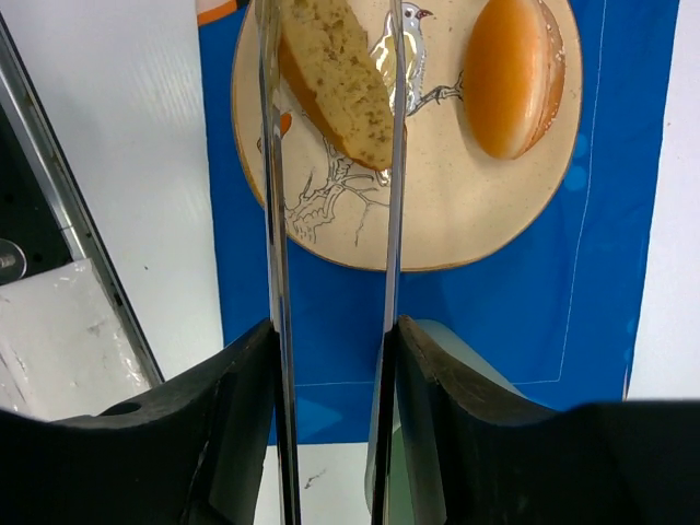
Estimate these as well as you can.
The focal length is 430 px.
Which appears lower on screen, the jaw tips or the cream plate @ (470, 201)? the jaw tips
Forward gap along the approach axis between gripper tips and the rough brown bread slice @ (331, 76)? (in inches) 5.5 in
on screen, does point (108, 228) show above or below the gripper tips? above
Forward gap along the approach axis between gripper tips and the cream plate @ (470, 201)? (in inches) 4.6 in
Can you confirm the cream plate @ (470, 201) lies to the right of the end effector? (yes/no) yes
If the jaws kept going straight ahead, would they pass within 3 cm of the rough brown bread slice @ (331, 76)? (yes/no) yes
